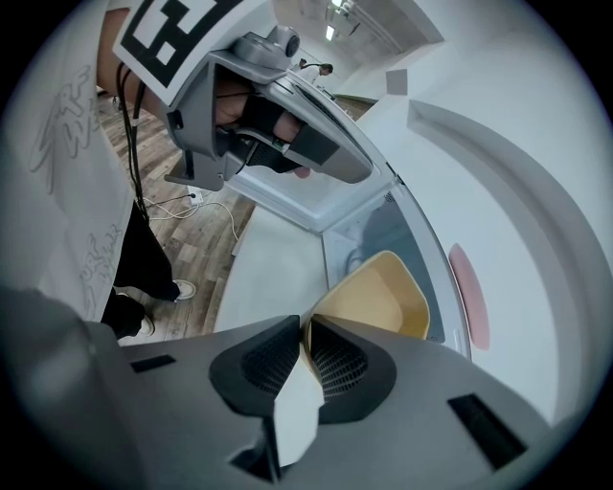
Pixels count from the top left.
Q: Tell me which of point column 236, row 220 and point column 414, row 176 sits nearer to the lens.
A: point column 414, row 176
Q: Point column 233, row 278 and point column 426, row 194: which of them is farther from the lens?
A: point column 426, row 194
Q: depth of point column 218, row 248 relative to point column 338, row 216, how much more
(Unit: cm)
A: 54.9
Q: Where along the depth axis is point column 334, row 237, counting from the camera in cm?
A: 38.1
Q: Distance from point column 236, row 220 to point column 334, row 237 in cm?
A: 92.7
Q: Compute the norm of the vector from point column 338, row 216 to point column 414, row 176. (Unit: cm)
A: 69.1
